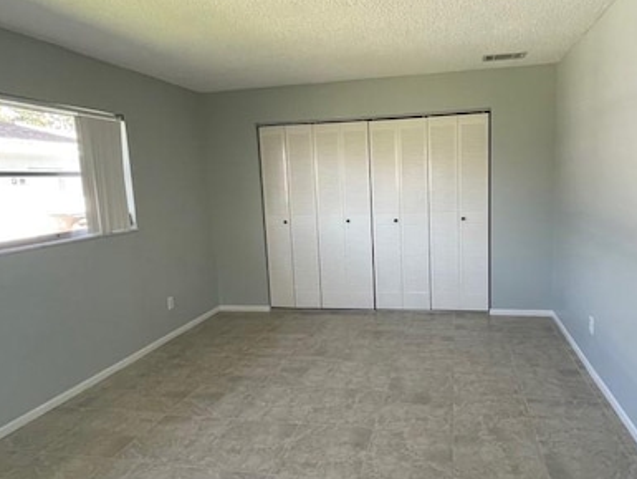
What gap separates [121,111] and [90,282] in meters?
1.37

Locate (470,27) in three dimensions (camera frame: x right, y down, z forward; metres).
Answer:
(1.02, -1.39, 2.61)

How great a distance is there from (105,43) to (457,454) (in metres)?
3.36

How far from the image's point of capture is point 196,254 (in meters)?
4.52

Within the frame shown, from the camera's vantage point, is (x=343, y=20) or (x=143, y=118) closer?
(x=343, y=20)

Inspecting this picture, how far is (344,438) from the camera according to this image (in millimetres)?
2277

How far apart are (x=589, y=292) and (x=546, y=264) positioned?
1133 millimetres

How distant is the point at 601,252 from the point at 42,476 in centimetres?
336

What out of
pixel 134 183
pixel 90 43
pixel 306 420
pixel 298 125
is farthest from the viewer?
pixel 298 125

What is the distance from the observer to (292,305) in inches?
185

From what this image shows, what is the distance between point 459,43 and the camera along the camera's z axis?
2.94 m

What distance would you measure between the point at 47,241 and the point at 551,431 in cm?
338

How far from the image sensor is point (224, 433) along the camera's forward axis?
2.47 metres

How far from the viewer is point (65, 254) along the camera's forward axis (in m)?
3.12

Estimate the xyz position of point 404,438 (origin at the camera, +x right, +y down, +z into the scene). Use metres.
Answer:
(0.49, 1.09, 2.21)

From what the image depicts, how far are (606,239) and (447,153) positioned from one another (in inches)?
73.6

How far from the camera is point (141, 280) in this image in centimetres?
377

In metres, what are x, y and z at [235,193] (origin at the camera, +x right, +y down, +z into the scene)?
(-0.84, -0.50, 4.67)

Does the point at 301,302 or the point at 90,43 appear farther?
the point at 301,302

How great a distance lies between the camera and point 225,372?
328 cm

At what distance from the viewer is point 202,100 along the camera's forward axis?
181 inches

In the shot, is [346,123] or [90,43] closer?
[90,43]

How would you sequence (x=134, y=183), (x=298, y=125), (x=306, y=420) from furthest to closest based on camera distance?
(x=298, y=125) > (x=134, y=183) > (x=306, y=420)
